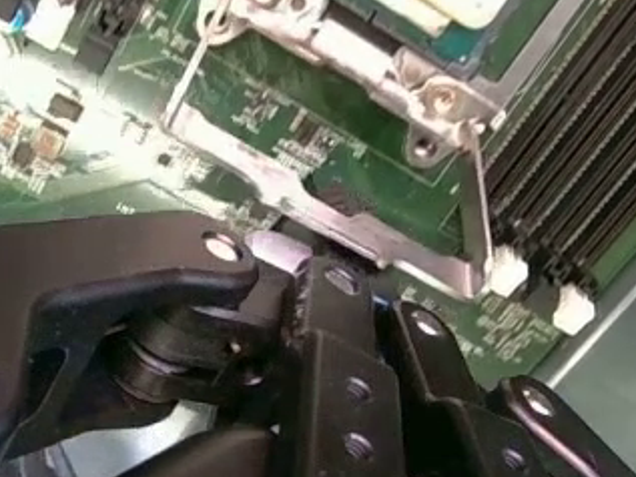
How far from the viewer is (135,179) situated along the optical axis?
0.629 ft

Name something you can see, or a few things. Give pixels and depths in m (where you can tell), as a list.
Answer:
- cpu cover [330,35]: 0.174 m
- thin wire locking lever [482,199]

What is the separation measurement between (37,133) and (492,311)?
12.3cm

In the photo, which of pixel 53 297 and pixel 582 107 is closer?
pixel 53 297

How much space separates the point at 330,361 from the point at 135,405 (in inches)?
1.13

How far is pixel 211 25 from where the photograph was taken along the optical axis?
0.175 m

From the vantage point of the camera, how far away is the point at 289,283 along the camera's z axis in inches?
5.03

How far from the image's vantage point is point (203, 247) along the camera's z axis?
11.4 cm

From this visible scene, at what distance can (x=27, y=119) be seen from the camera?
0.605 feet

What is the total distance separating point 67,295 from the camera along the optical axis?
88mm

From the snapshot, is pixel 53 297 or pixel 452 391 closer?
pixel 53 297

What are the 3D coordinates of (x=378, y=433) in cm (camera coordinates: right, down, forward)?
(0.6, 2.1, 8.7)

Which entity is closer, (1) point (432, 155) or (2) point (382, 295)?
(2) point (382, 295)

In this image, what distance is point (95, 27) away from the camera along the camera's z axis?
16.1 cm

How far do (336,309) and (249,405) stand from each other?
0.072 ft

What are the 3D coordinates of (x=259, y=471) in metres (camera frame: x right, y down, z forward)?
(-0.006, 0.024, 0.080)

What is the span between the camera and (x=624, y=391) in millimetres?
188

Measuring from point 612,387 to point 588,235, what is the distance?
0.037 metres
